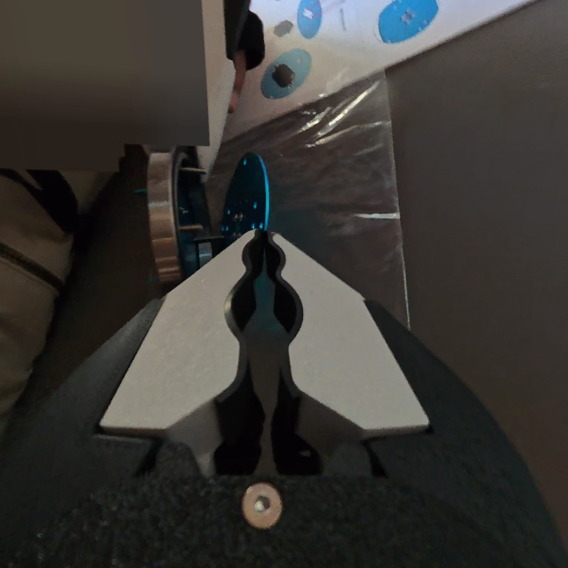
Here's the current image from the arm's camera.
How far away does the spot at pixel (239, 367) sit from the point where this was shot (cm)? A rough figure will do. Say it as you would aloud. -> eight centimetres
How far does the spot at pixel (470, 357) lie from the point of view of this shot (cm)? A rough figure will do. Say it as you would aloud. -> fifteen centimetres
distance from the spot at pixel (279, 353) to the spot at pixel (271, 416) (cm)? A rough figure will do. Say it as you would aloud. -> three centimetres
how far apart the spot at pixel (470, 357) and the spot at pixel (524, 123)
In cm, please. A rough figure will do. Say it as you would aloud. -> eleven centimetres
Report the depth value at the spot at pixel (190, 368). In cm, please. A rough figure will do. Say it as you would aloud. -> eight centimetres
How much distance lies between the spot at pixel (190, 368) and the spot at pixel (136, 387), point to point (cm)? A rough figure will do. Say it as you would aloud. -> one centimetre
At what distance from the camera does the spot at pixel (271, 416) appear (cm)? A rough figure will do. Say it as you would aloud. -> eighteen centimetres
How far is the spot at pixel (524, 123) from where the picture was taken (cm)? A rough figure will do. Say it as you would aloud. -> sixteen centimetres
